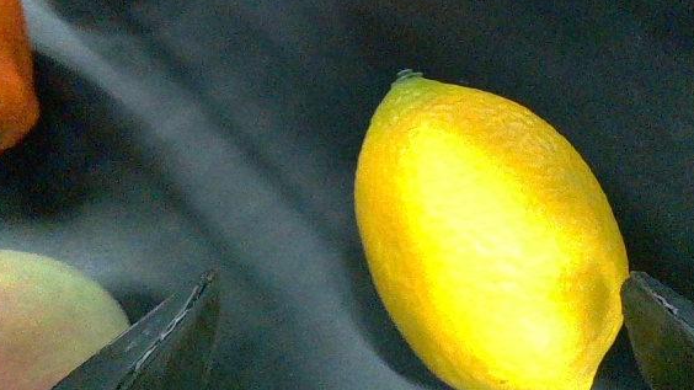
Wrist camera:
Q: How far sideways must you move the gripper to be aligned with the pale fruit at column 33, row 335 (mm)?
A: 82 mm left
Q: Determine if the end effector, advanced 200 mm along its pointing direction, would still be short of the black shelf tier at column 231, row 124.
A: no
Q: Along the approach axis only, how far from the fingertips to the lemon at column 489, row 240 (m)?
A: 0.009 m
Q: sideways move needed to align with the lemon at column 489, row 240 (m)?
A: 0.016 m right
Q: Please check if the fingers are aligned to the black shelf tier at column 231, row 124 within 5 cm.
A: no
